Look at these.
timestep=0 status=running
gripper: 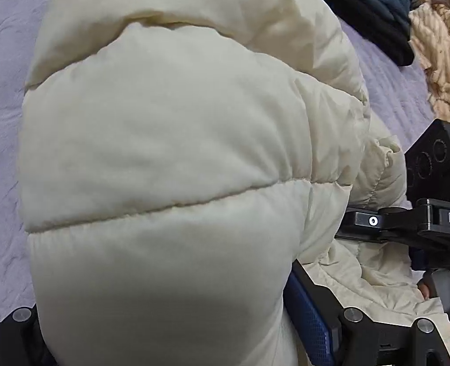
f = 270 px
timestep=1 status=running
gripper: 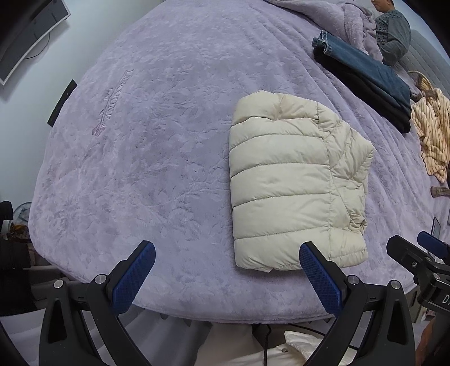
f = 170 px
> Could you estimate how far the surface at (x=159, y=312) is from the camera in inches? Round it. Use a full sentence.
The surface at (x=159, y=312) lies at roughly 10 inches from the camera.
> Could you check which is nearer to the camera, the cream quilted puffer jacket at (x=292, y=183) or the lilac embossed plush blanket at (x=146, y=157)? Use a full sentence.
Of the cream quilted puffer jacket at (x=292, y=183) and the lilac embossed plush blanket at (x=146, y=157), nearest the camera position is the cream quilted puffer jacket.
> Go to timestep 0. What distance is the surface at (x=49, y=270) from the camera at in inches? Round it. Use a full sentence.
Looking through the camera, the surface at (x=49, y=270) is about 2 inches away.
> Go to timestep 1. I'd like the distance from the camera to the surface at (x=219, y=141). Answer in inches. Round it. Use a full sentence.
The camera sees the surface at (x=219, y=141) at a depth of 13 inches.
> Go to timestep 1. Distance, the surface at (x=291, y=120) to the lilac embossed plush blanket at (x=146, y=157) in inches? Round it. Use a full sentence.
The real-world distance between the surface at (x=291, y=120) and the lilac embossed plush blanket at (x=146, y=157) is approximately 11 inches.
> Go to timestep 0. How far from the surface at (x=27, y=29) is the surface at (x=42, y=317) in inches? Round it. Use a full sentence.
The distance from the surface at (x=42, y=317) to the surface at (x=27, y=29) is 8 inches.
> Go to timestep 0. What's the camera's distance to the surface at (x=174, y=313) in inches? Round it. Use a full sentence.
Judging by eye, the surface at (x=174, y=313) is 2 inches from the camera.
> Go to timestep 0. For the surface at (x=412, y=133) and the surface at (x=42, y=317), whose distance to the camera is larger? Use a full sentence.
Of the two, the surface at (x=412, y=133) and the surface at (x=42, y=317), the farther is the surface at (x=412, y=133).
